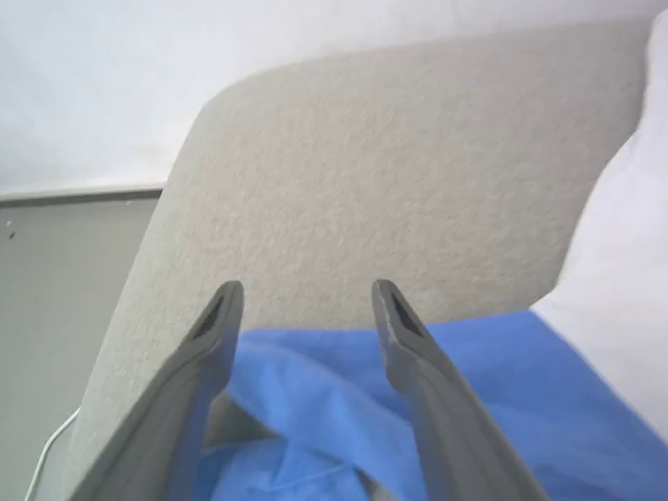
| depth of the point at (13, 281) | 93.0 cm. |
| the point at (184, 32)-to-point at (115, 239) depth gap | 41.6 cm. |
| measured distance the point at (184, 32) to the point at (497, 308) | 55.2 cm. |
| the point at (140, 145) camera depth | 72.9 cm. |
